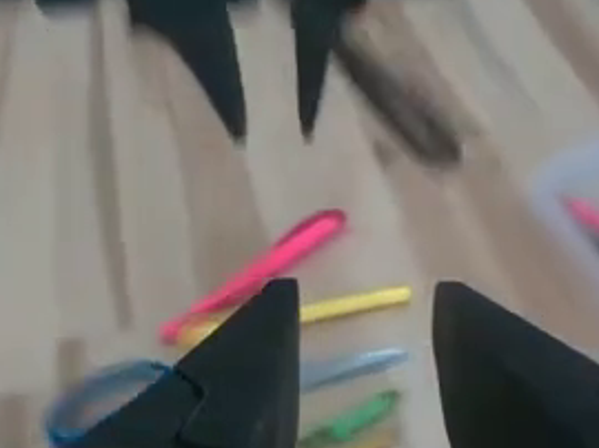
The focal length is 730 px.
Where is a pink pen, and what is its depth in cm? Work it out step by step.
Location: (320, 227)
Opposite edges: (163, 338), (343, 211)
Size in the image = √((343 - 163)² + (338 - 211)²) = 220 px
Real size ≈ 13.7 cm
Distance = focal length · real size / size in the image = 730 · 13.7 / 220 = 45.5 cm
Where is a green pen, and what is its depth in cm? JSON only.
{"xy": [338, 431], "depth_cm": 37.6}
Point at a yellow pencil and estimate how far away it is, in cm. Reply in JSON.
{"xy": [333, 309], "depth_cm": 42.4}
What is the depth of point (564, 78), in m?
0.551
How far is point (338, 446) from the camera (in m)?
0.374
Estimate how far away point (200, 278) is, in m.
0.448
